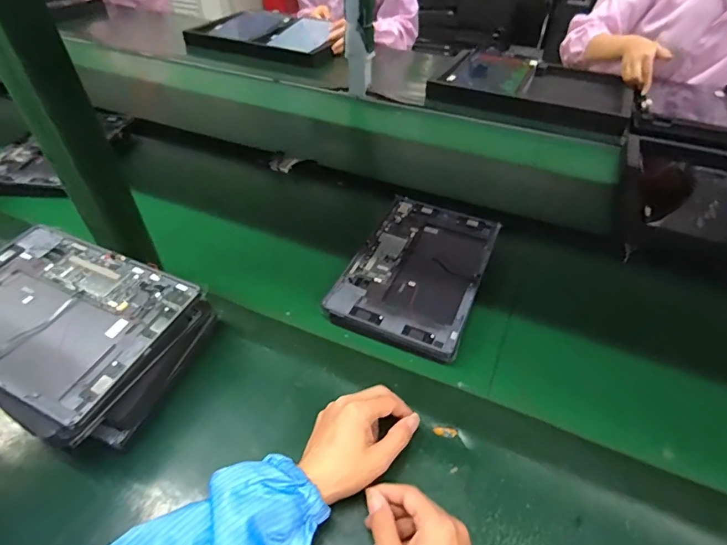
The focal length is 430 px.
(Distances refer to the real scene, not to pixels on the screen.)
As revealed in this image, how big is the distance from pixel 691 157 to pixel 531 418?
0.637 m

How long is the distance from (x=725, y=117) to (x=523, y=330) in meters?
0.802

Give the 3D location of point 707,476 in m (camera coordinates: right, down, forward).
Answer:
(0.323, 0.192, 0.399)

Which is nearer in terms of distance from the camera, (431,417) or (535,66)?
(431,417)

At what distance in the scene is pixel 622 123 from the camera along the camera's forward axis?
84.4 centimetres

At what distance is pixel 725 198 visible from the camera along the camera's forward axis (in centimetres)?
68.5

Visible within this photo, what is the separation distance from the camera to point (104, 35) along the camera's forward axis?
1.492 meters

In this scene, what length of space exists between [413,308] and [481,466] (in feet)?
0.610

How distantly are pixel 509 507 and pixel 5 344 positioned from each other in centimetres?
49.7

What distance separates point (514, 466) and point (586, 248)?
1.247ft

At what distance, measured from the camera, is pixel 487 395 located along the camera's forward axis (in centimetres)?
46.1

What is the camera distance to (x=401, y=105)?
994 mm

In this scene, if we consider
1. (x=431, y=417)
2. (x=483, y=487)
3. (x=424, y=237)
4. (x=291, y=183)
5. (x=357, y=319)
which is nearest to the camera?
(x=483, y=487)

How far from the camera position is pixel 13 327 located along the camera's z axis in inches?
16.69

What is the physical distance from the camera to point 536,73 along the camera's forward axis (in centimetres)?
104.5

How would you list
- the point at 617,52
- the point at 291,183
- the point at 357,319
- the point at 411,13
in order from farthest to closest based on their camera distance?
the point at 411,13, the point at 617,52, the point at 291,183, the point at 357,319

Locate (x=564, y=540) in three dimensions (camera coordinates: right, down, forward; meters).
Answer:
(0.174, 0.232, 0.369)

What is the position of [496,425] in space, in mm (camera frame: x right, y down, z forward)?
(135, 157, 434)

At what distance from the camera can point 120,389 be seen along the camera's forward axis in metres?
0.394

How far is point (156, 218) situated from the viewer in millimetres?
644

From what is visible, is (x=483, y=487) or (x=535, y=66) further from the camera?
(x=535, y=66)

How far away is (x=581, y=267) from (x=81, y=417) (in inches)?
25.74

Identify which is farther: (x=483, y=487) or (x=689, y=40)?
(x=689, y=40)
